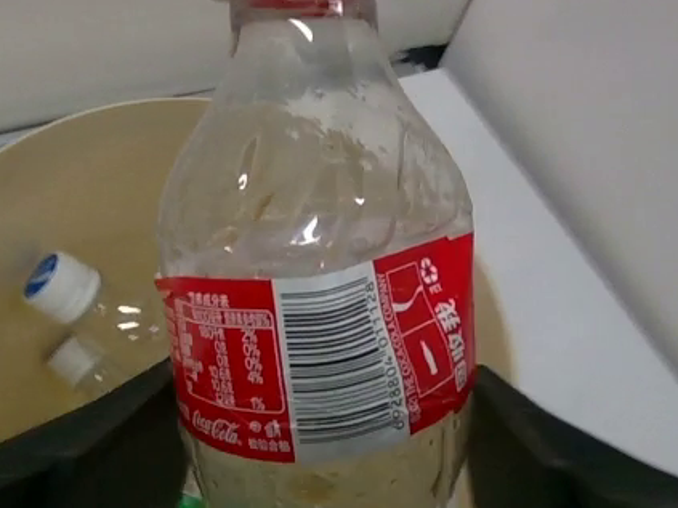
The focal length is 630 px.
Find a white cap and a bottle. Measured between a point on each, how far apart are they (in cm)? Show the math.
White cap: at (61, 289), depth ≈ 28.7 cm
Bottle: at (314, 229), depth ≈ 11.1 cm
Difference in the image plane ≈ 12.7 cm
Depth difference = 28.7 - 11.1 = 17.6 cm
Total distance = √(difference in the image plane² + depth difference²) = √(12.7² + 17.6²) = 21.7 cm
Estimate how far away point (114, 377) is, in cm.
37.3
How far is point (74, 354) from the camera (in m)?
0.36
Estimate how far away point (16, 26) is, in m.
0.45
